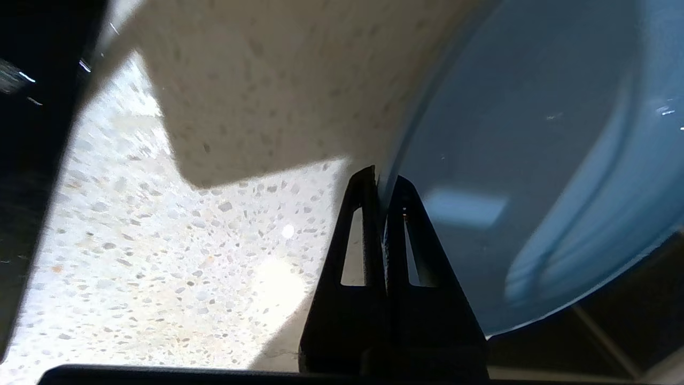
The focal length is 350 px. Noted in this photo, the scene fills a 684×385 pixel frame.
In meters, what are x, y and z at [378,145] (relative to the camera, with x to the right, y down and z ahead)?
(0.014, -0.020, 0.140)

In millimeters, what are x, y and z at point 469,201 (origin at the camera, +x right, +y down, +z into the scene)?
(59, 3, 162)

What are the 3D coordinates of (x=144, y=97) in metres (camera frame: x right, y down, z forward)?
(-0.061, -0.030, 0.105)

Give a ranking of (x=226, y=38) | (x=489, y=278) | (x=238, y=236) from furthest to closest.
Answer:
(x=489, y=278)
(x=238, y=236)
(x=226, y=38)

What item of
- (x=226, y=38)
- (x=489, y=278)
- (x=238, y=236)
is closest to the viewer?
(x=226, y=38)

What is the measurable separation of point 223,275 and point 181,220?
36 mm

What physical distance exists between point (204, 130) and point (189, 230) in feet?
0.144

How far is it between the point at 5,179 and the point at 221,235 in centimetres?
6.8

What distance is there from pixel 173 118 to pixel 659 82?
20.3 centimetres

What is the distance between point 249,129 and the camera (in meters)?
0.121

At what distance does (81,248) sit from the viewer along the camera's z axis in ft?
0.418

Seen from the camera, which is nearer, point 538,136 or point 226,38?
point 226,38

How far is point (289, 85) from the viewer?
116mm

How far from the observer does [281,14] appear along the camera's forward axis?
10.3 cm

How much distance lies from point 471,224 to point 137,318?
0.529 feet

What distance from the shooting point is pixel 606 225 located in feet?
0.640

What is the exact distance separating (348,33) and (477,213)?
0.103 metres

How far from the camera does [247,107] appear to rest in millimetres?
116

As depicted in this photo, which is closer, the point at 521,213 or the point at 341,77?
the point at 341,77

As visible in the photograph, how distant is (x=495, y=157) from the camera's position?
15.4cm

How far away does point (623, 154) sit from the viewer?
6.89 inches

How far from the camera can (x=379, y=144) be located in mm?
139
